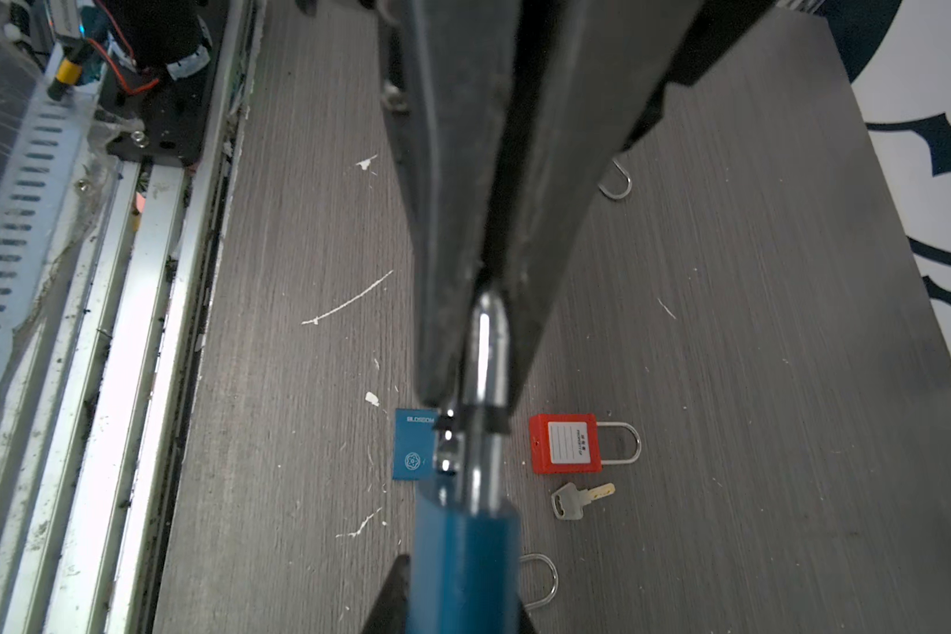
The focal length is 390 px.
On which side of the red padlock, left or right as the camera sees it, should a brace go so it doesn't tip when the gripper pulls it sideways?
left
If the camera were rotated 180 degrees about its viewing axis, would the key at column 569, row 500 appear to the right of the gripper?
no
